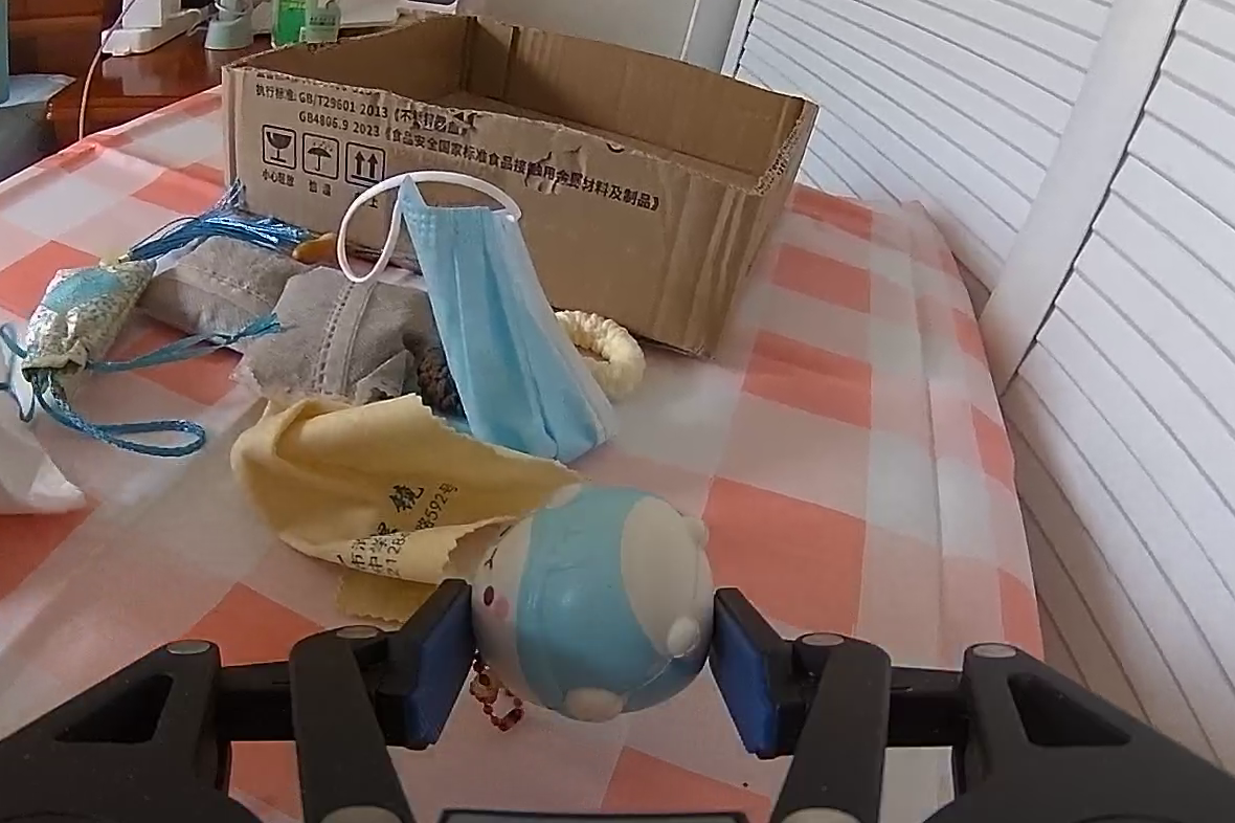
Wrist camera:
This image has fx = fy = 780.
(1) Taking the camera as the origin, where is the small plush toy? Express it as x, y, z in inches along x right, y down, z forward.
Solution: (0.0, 1.0, 4.6)
(2) What translation vector, in inches, points from the camera to the blue face mask? Axes: x right, y down, z forward.
Solution: (-0.7, -0.3, 9.1)
